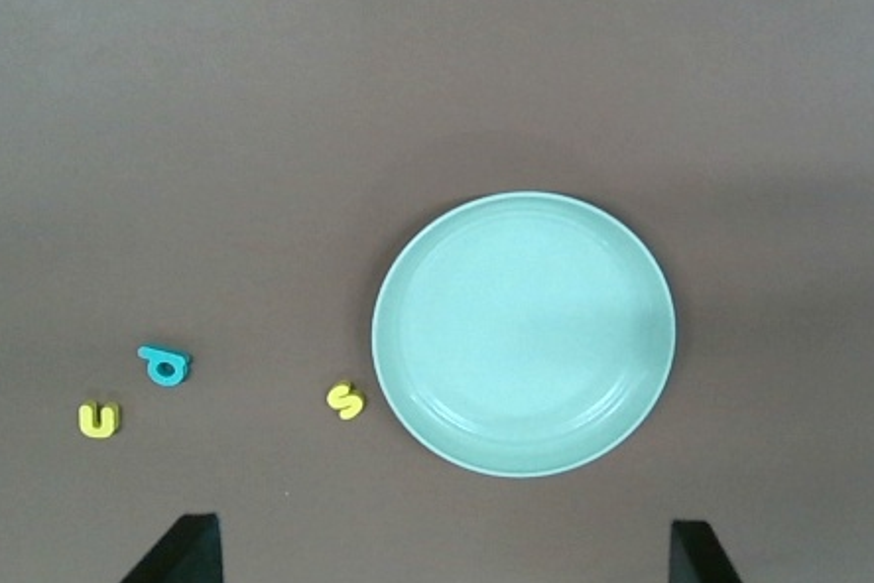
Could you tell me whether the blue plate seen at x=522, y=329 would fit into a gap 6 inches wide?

No.

